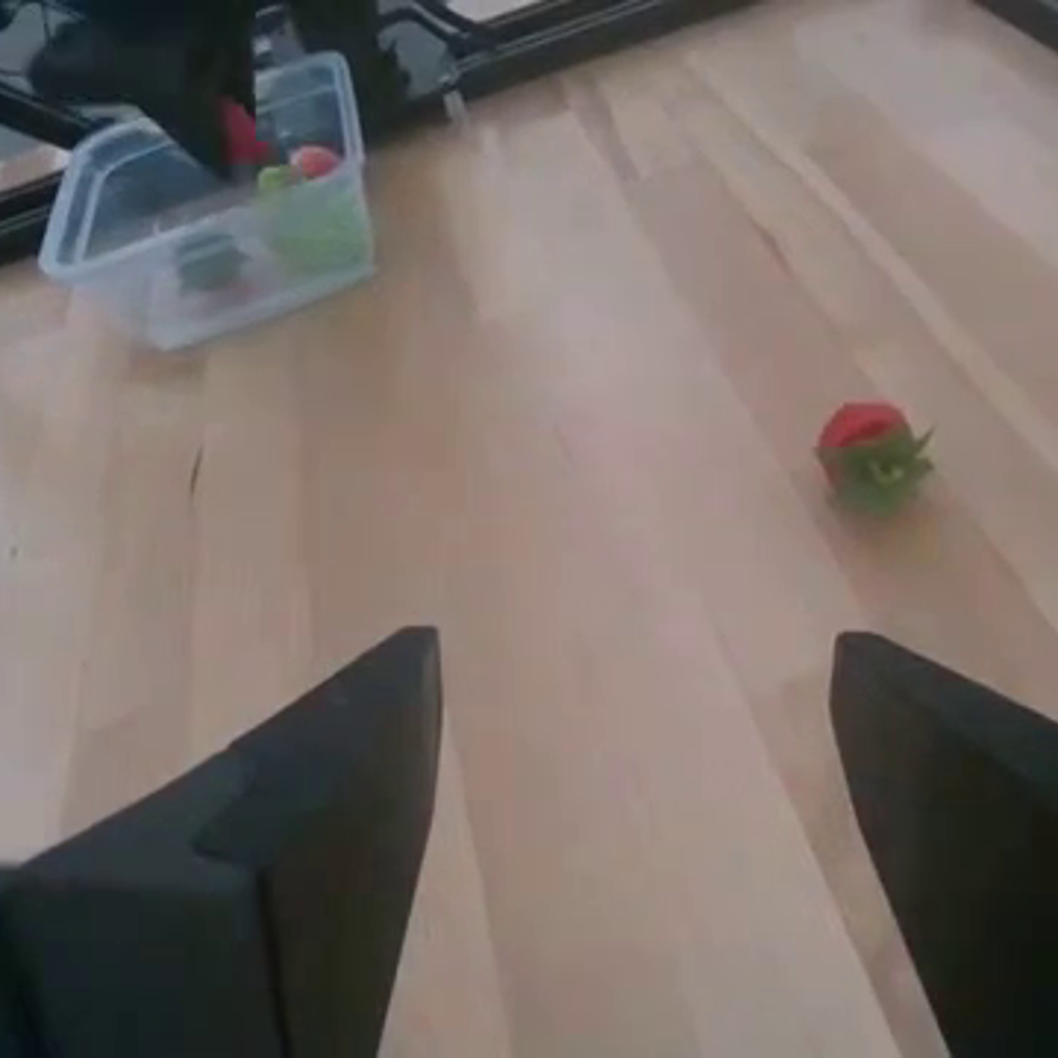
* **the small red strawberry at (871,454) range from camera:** 0.33 m
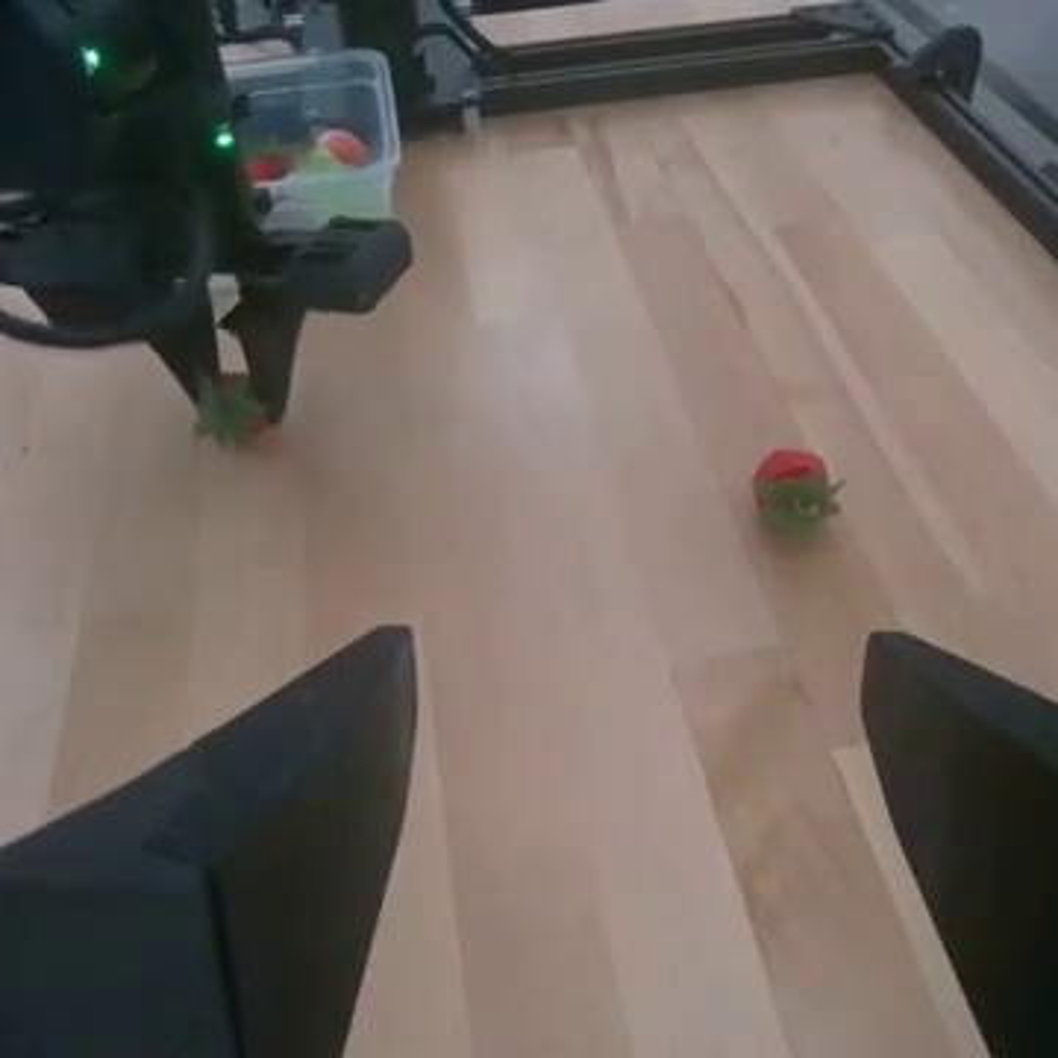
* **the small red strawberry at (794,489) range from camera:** 0.41 m
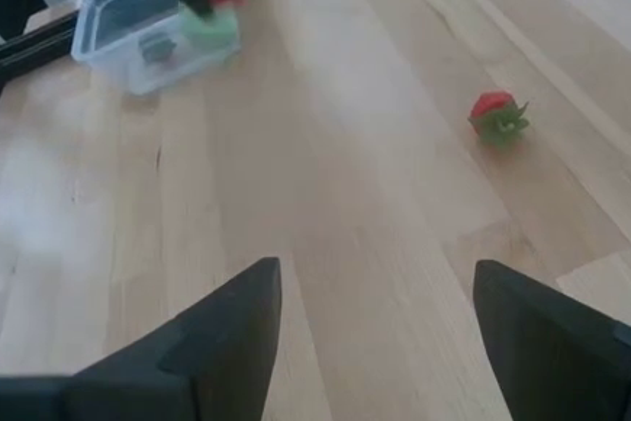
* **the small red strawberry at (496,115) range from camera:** 0.32 m
